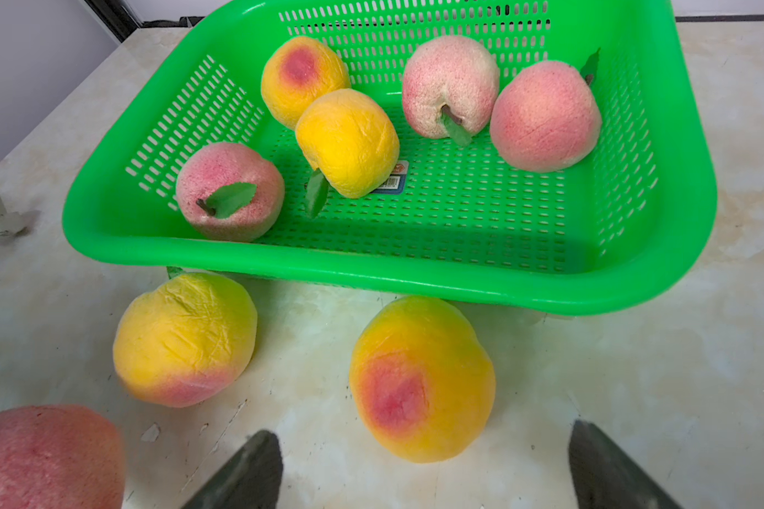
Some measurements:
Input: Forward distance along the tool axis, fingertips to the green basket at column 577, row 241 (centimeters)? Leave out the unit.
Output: 17.3
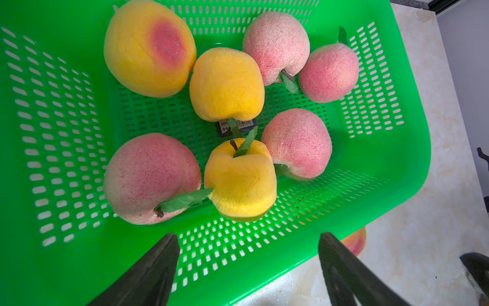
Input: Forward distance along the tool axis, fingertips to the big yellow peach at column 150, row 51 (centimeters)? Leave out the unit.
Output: 8.5
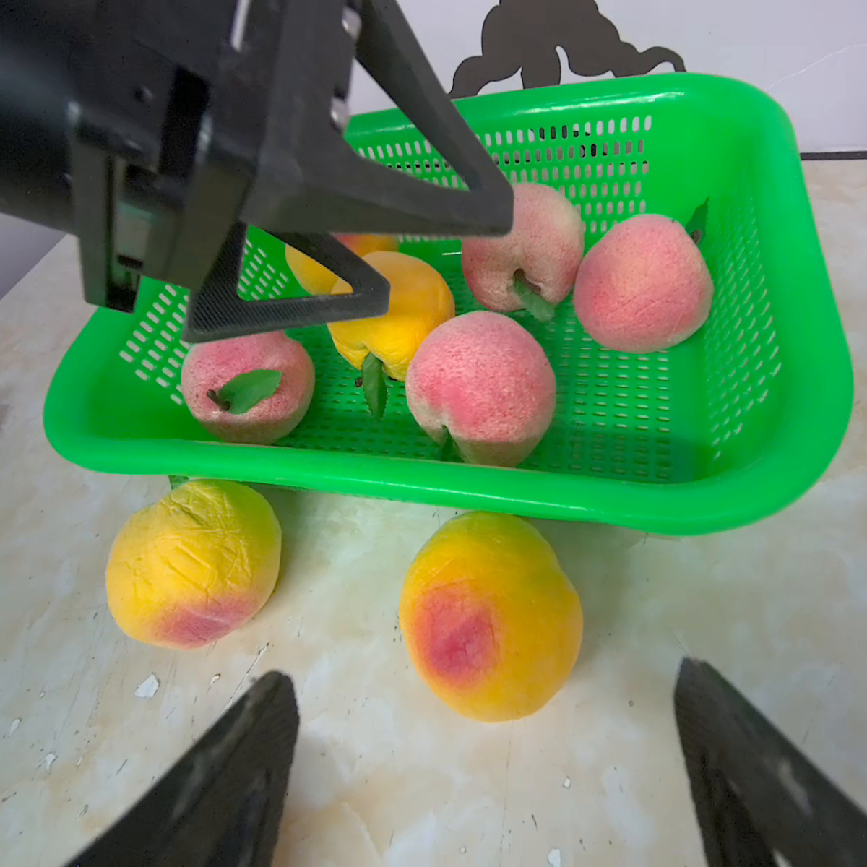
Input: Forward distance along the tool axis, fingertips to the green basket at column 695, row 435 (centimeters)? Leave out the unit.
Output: 17.6
